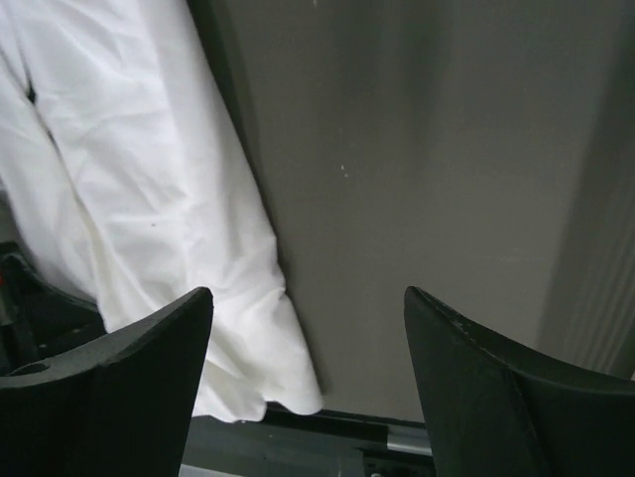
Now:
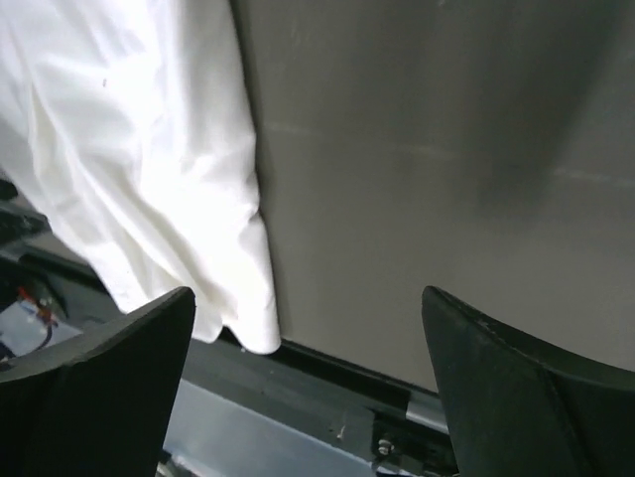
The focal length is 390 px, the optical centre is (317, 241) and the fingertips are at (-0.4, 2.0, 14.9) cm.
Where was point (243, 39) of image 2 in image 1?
[258, 177]
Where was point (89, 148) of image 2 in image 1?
[146, 276]
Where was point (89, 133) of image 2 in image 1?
[145, 264]
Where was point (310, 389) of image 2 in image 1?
[305, 444]
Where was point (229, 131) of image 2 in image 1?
[256, 237]
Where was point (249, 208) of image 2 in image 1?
[278, 290]
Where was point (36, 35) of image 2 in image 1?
[103, 204]
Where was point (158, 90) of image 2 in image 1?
[198, 221]
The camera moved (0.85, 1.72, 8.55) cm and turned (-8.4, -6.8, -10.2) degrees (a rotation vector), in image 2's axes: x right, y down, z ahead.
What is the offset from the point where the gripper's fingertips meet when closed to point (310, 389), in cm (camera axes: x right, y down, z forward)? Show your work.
Same point in image 1: (305, 444)
Lens distortion: small, but there's too little parallax to triangulate reliably
Depth ≈ 34.3 cm
Right of the camera = (x - centre x) * depth / focal length = (310 - 317) * 34.3 / 390 = -0.6 cm
Down from the camera = (y - centre y) * depth / focal length = (389 - 241) * 34.3 / 390 = 13.0 cm
From the fingertips = (right, down, depth) - fingertips = (-0.6, 13.0, 34.3) - (-0.4, 2.0, 14.9) = (-0.2, 11.0, 19.4) cm
Between the fingers? no
